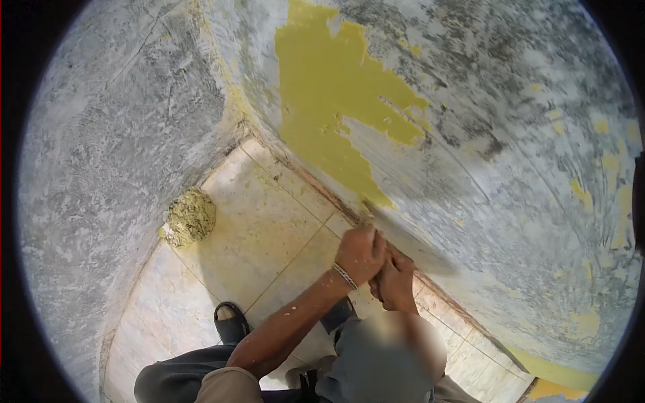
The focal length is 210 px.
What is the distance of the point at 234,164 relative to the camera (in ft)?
1.87

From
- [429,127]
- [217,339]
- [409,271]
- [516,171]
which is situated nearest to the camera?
[516,171]

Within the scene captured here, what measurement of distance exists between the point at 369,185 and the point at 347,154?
63mm

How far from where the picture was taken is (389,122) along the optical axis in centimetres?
16.8

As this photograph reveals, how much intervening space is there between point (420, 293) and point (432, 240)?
417mm

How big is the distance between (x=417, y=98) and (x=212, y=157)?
562mm

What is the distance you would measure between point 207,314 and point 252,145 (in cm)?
56.2

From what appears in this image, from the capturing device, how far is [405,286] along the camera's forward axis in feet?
1.00

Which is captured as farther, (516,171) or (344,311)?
(344,311)

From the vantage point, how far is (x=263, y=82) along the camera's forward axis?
254mm

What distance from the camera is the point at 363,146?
0.767 feet

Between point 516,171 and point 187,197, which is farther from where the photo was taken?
point 187,197

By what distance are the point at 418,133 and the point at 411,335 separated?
32.8 cm

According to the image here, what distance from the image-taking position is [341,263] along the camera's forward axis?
306 mm

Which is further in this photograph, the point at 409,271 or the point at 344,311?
the point at 344,311

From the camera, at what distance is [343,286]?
0.31 meters

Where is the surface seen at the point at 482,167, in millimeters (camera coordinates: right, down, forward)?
(113, -27, 126)

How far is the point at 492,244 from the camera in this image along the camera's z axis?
182 millimetres

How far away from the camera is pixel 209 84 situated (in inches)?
11.91

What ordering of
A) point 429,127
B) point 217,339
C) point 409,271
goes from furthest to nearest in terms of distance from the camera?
point 217,339
point 409,271
point 429,127

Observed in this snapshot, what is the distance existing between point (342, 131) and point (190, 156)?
0.41 metres

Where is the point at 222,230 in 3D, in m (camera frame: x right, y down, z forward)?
(-0.331, 0.080, 0.544)

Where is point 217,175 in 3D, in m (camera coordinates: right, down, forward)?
(-0.356, -0.084, 0.558)
